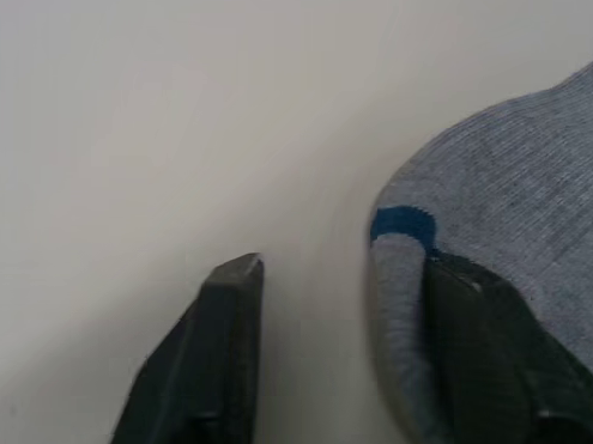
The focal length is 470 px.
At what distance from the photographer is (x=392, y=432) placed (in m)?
0.090

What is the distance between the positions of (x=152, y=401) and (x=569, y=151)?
10.2 cm

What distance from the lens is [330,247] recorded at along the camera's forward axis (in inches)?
4.34

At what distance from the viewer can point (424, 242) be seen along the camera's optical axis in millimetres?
93

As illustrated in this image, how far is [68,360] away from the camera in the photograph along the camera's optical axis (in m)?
0.095

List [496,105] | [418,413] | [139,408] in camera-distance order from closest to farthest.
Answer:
[139,408], [418,413], [496,105]

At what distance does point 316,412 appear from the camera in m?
0.092

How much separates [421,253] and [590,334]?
37mm

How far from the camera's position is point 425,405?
0.082 m

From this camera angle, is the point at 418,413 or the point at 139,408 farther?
the point at 418,413

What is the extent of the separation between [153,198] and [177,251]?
0.055 ft

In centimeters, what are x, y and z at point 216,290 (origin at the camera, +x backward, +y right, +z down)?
(-7.6, -1.3, 1.1)

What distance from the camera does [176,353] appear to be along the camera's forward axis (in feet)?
0.219

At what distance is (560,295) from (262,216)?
0.067m

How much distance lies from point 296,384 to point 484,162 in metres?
0.063

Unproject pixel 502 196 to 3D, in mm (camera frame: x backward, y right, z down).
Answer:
(-101, 45, -5)

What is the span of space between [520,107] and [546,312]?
49mm

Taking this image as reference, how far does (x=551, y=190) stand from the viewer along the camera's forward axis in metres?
0.103

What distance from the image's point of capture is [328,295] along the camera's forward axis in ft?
0.341

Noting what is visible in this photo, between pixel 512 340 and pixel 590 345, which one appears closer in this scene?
pixel 512 340

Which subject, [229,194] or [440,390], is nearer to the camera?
[440,390]

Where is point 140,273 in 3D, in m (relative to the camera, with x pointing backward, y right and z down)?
(-0.106, -0.035, 0.011)

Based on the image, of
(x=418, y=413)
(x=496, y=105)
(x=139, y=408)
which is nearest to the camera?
(x=139, y=408)
